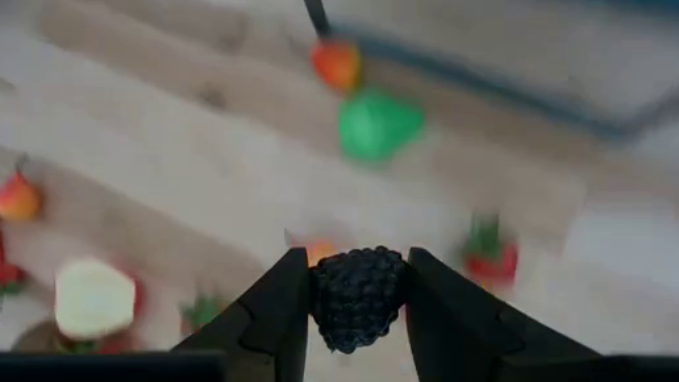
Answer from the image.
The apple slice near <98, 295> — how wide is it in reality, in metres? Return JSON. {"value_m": 0.055}
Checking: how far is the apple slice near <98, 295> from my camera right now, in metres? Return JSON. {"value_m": 0.298}
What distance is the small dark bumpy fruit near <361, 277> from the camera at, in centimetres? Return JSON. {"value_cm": 10.0}
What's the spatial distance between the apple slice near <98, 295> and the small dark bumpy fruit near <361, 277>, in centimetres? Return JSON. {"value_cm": 26.2}
